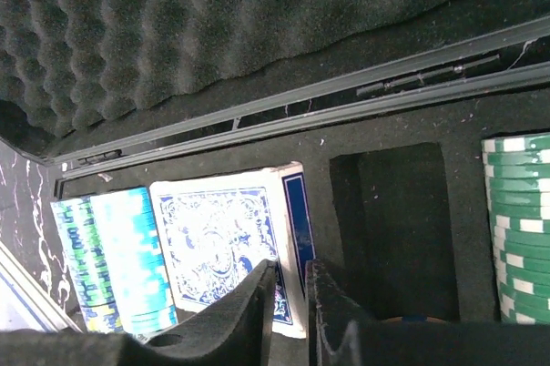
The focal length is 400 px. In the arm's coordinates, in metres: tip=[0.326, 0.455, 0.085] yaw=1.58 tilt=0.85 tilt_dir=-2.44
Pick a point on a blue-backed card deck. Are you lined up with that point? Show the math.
Blue-backed card deck: at (231, 218)
Going straight down, the gripper lands at: (289, 266)
Offset right in the picture ≈ -0.029 m
Offset up in the picture ≈ 0.014 m
Picture right, in the arm's axes = (cos(yaw), sin(yaw)) = (cos(1.58), sin(1.58)) = (-0.009, 1.000)
Picture up, in the arm's axes = (-sin(yaw), cos(yaw)) = (-1.000, -0.009)
Move = offset right * picture right + offset up * picture up = -0.029 * (-0.009, 1.000) + 0.014 * (-1.000, -0.009) = (-0.014, -0.029) m
Goal = tip + move = (0.326, 0.455) + (-0.014, -0.029) = (0.312, 0.426) m
Distance to move = sqrt((-0.014)^2 + (-0.029)^2) = 0.032 m
Lined up (within 0.02 m)? 0.032 >= 0.02, so no
